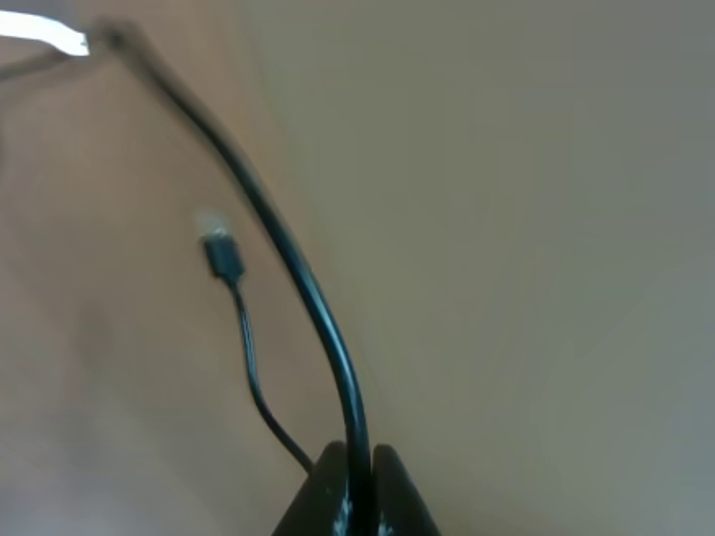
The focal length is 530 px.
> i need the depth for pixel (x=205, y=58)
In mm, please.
403
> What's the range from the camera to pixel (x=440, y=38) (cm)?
39.0
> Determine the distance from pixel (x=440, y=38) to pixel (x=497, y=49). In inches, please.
1.7
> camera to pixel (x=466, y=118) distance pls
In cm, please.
41.5
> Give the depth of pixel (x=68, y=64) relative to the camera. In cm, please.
31.4
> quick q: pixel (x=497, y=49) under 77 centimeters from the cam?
yes
